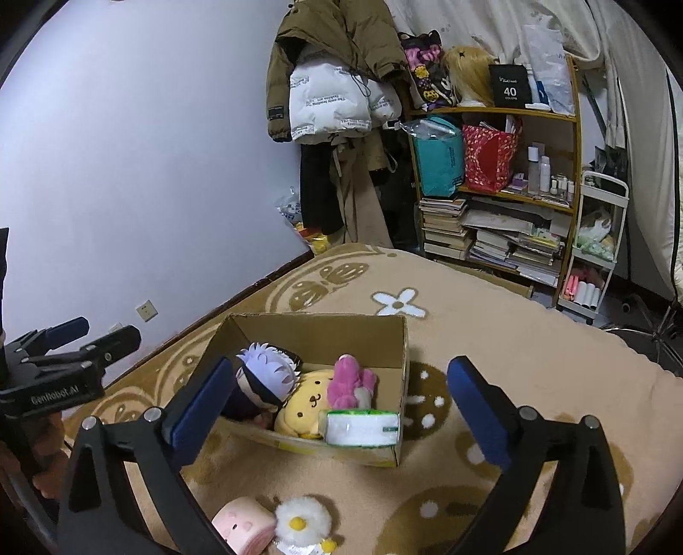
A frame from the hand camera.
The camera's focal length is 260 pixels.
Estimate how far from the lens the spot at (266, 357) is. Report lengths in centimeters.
29.0
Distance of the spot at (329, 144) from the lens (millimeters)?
1004
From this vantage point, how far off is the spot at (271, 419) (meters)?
0.296
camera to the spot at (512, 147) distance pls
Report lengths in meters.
0.705
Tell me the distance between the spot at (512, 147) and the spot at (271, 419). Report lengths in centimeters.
105.1
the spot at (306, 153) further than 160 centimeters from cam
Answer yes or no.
No
